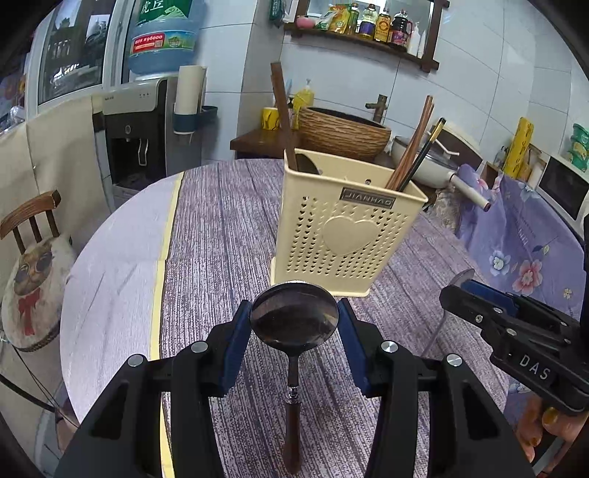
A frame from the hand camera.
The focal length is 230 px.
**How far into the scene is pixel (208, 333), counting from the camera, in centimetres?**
approx. 21.0 centimetres

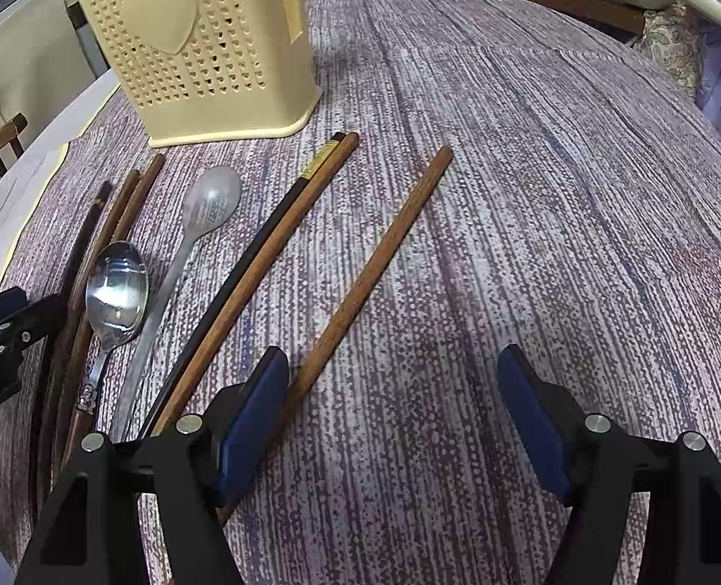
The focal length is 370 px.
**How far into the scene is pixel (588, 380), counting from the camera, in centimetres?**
approx. 11.1 centimetres

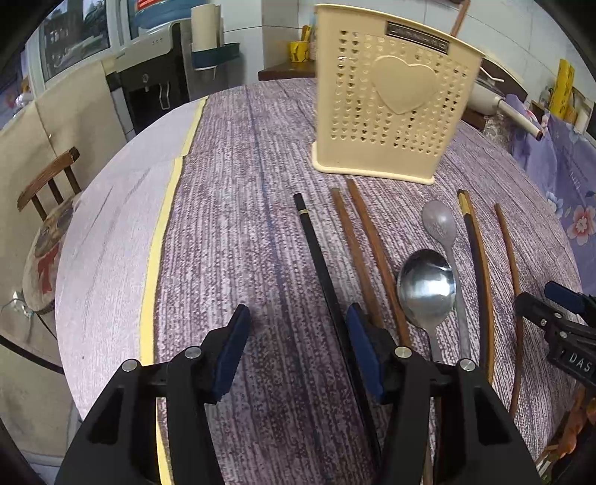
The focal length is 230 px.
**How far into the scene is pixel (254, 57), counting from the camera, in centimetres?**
approx. 59.7 centimetres

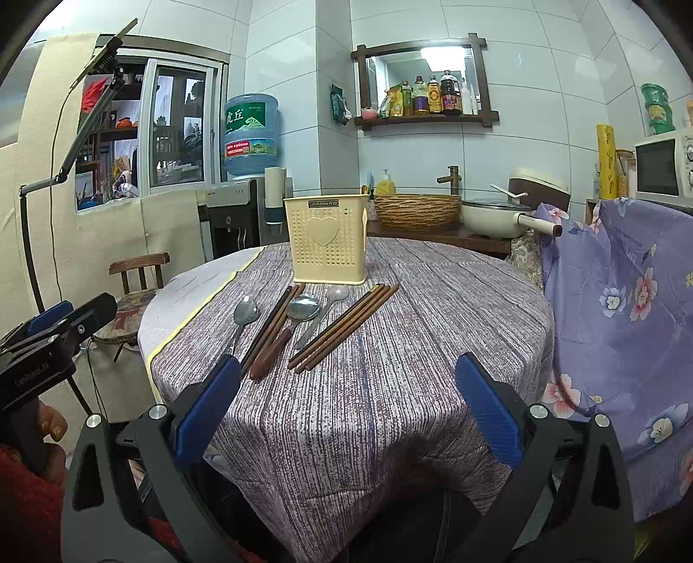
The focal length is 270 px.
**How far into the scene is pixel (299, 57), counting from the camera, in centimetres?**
approx. 94.8 centimetres

